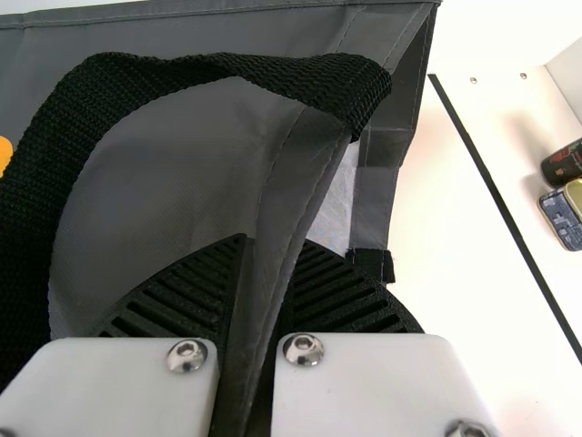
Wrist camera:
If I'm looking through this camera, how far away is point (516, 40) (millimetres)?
576 mm
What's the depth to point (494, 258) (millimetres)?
484 mm
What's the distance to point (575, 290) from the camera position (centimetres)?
51.0 cm
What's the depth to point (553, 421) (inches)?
16.6 in
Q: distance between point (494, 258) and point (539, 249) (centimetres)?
9.2 cm
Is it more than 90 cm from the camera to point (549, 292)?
no
